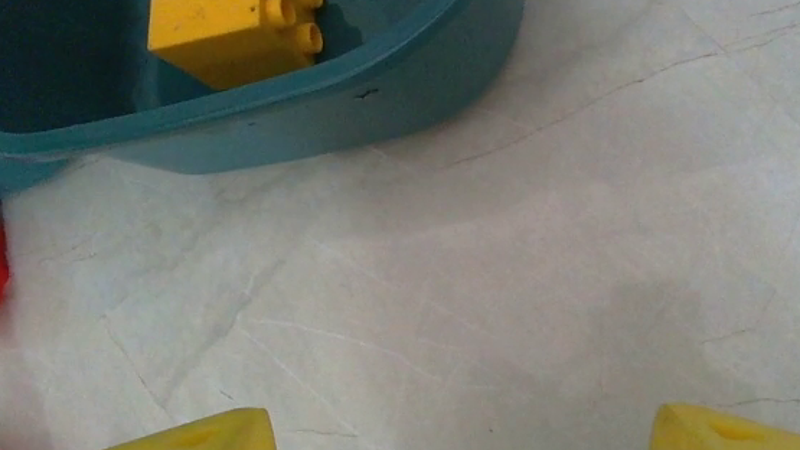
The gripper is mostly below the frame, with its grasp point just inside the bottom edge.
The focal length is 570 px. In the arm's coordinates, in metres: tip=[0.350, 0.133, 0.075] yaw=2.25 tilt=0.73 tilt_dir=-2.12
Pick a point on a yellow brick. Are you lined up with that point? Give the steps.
Yellow brick: pixel (229, 7)
Where the gripper would land if it went straight down: (528, 402)
Offset right in the picture ≈ -0.074 m
Offset up in the picture ≈ 0.109 m
Picture right, in the arm's axes = (cos(yaw), sin(yaw)) = (cos(2.25), sin(2.25)) = (-0.628, 0.778)
Picture up, in the arm's axes = (-sin(yaw), cos(yaw)) = (-0.778, -0.628)
Move = offset right × picture right + offset up × picture up = -0.074 × (-0.628, 0.778) + 0.109 × (-0.778, -0.628) = (-0.038, -0.126) m
Goal = tip + move = (0.350, 0.133) + (-0.038, -0.126) = (0.312, 0.007) m
Distance to move = √((-0.038)² + (-0.126)²) = 0.132 m
Lined up (within 0.02 m)? 0.132 ≥ 0.02, so no
